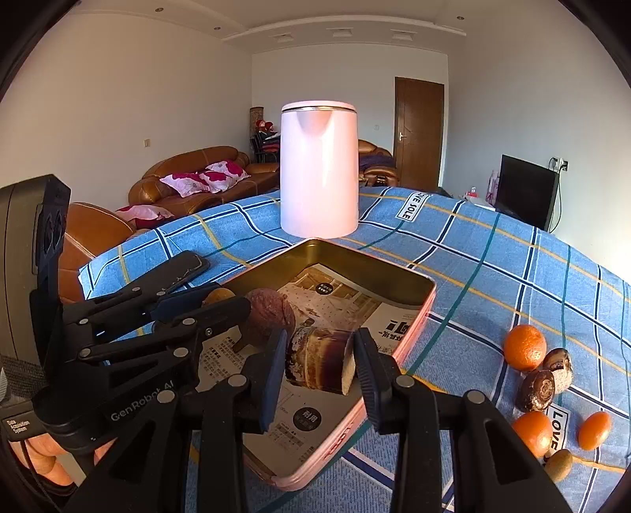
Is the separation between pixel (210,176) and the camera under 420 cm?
Yes.
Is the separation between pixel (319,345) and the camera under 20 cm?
Yes.
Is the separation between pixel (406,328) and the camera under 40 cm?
Yes.
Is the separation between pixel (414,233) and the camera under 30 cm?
No.
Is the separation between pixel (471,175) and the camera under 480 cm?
Yes.
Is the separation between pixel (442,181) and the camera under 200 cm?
No.
